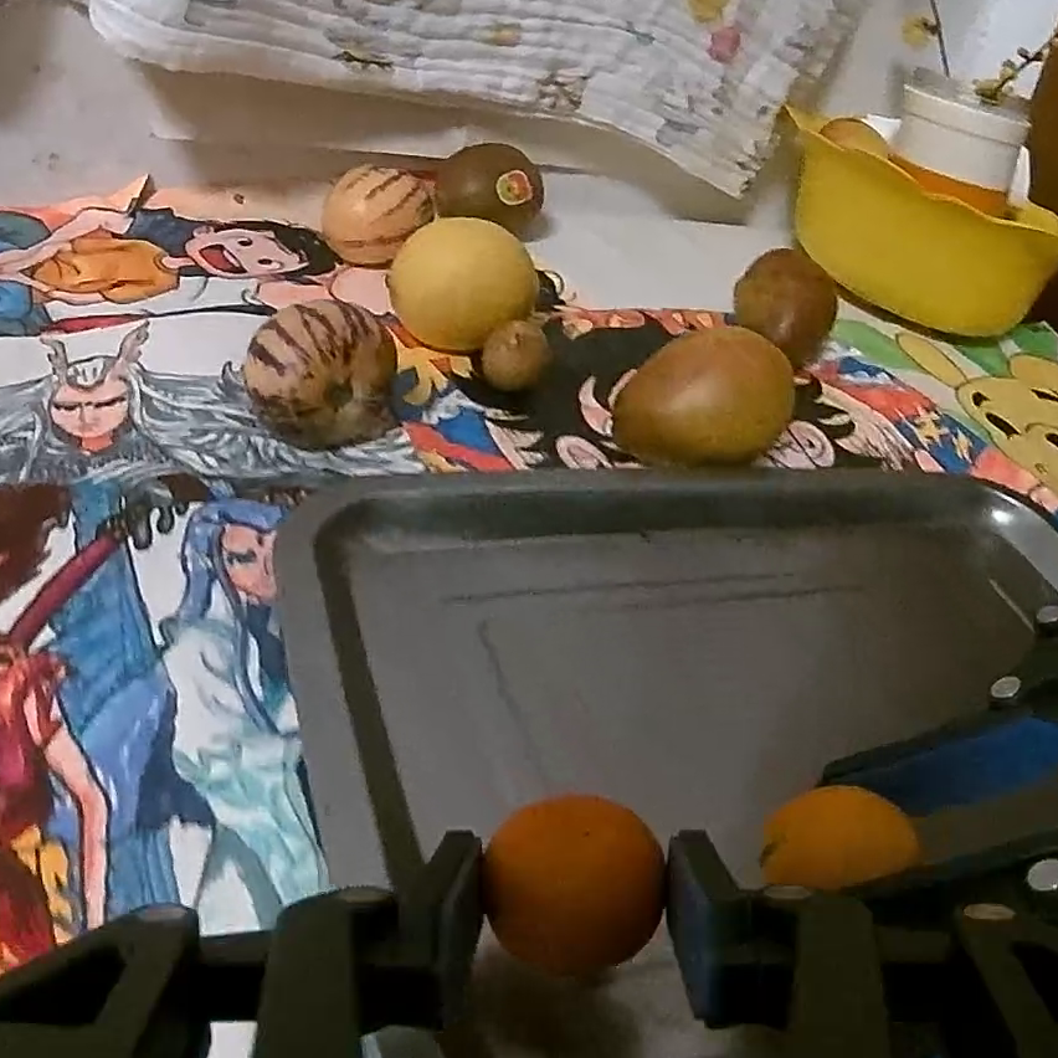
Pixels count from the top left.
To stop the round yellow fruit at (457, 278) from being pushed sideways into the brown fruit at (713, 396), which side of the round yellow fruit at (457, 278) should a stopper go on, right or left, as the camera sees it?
Right

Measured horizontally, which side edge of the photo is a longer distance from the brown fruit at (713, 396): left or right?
Left

